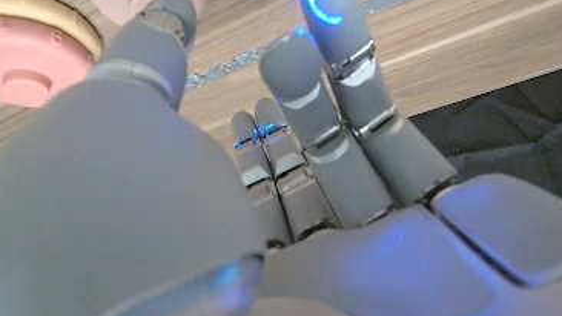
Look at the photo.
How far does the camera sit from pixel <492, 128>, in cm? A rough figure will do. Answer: Close to 47 cm.
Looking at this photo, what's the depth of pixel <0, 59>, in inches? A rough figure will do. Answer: 8 in from the camera.
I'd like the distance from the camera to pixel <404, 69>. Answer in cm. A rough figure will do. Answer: The camera is 38 cm from pixel <404, 69>.
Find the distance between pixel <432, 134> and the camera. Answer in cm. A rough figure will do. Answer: Roughly 50 cm.
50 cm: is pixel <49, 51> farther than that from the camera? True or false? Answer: False
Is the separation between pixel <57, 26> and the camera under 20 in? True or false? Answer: True
